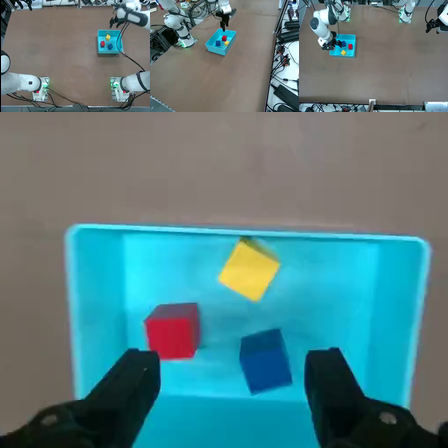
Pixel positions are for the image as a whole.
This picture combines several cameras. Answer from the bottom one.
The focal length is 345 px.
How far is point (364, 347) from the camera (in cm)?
41.2
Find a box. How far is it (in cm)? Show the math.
Pixel: (94, 227)
Edges: (71, 338), (416, 349)
Size in pixels = sqrt((416 - 71)^2 + (349 - 338)^2) = 345 px
Physical size ≈ 31.9 cm
Depth = focal length * physical size / size in pixels = 345 * 31.9 / 345 = 31.9 cm
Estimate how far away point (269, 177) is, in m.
0.378
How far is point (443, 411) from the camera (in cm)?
42.9
